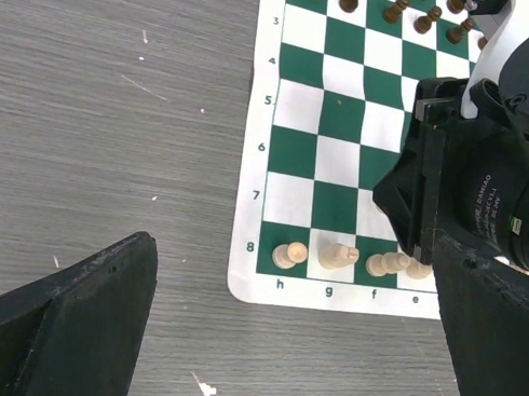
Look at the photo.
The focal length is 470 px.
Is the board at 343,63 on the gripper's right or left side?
right

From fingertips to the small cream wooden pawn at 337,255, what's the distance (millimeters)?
165mm

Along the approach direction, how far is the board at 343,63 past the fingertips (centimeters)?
24.8cm

